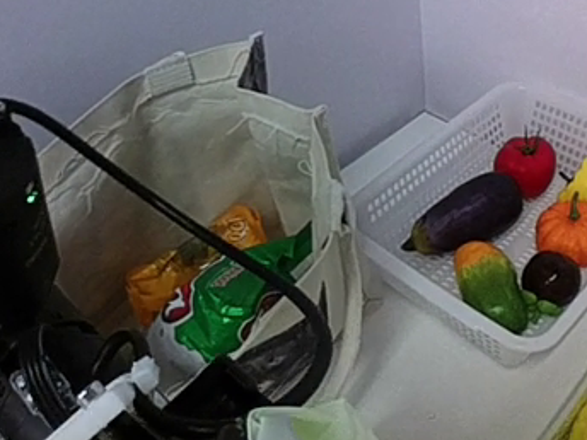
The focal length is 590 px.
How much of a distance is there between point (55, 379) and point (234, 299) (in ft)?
0.625

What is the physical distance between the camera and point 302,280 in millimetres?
355

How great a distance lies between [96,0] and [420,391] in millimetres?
489

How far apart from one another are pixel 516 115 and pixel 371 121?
8.43 inches

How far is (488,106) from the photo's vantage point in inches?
27.87

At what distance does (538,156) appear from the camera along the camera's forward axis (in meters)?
0.671

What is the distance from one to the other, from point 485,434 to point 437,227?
23.2cm

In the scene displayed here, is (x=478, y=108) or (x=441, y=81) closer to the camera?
(x=478, y=108)

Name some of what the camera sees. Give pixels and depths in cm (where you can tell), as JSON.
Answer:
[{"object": "orange packet", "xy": [171, 287]}, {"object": "white basket", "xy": [425, 147], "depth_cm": 66.5}, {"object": "red apple", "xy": [524, 162], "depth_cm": 66.9}, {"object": "green-and-white packet", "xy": [236, 302], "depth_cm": 36.7}, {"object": "purple aubergine", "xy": [471, 210], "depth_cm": 63.2}, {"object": "orange pumpkin", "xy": [569, 227], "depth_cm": 59.9}]

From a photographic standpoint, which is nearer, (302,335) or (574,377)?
(302,335)

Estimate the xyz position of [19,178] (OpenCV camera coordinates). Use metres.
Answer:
(-0.080, -0.011, 0.159)

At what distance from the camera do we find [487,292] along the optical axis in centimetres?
56.9

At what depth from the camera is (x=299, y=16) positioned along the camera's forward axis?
66.8 centimetres

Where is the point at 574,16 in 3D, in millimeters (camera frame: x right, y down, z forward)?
(336, -231, 611)

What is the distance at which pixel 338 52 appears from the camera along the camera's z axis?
2.415 ft

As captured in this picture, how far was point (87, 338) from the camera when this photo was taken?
0.201 meters

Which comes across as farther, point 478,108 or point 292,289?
point 478,108

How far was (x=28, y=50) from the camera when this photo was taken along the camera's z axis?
18.85 inches
